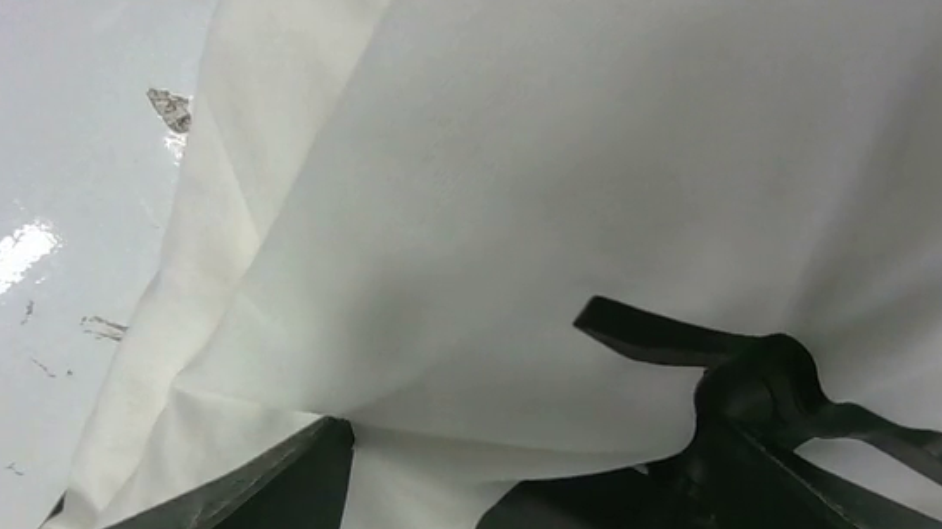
[request] Along the approach vector, what's the offset from the TCP to the white t-shirt seen at (678, 130)? (Unit: centimeters) Format: JSON
[reply] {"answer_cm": 3.1}
[request] Q: lateral offset of the white t-shirt seen at (678, 130) from the end effector's fingertips. (Unit: centimeters) Format: JSON Use signs: + is right.
[reply] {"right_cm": 2.9}
